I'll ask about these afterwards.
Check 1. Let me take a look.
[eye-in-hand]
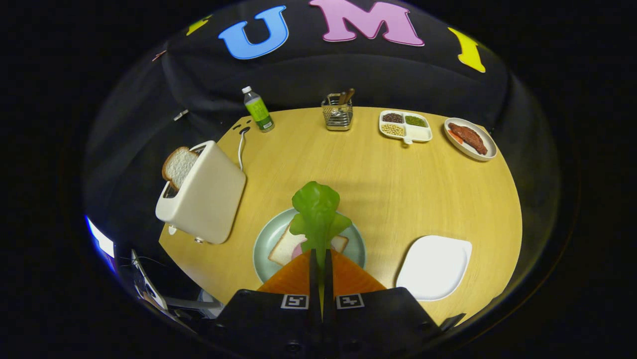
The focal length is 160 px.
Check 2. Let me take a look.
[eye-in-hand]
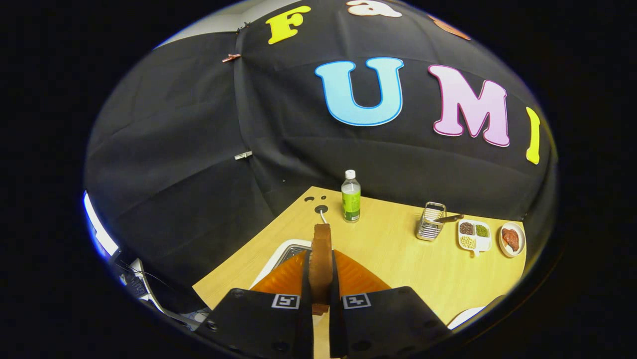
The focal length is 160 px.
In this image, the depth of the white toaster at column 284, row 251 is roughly 12.0 inches.
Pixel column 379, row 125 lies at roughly 21.5 inches from the camera.
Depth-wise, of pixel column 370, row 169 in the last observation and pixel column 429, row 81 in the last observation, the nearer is pixel column 429, row 81 in the last observation.
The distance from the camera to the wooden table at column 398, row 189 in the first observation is 12.6 inches.
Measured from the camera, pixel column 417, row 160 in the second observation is 21.3 inches away.
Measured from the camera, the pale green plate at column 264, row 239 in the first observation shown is 10.8 inches away.
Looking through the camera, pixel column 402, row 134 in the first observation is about 15.6 inches away.
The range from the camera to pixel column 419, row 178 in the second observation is 22.7 inches.
